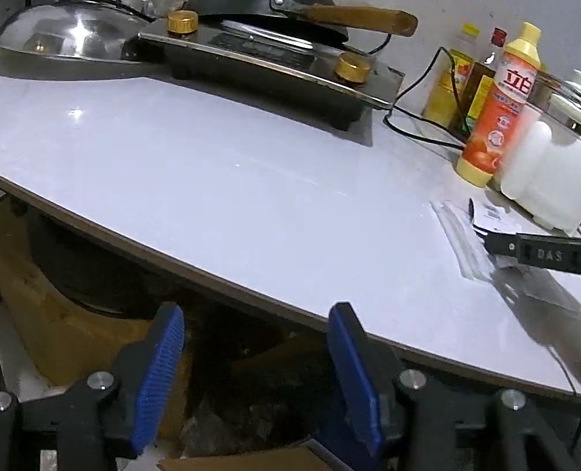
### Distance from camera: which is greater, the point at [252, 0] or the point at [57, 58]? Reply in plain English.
That would be the point at [252, 0].

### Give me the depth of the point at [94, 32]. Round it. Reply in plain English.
I'd say 38 centimetres.

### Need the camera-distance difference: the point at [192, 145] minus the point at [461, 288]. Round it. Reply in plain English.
Around 5 centimetres deeper.

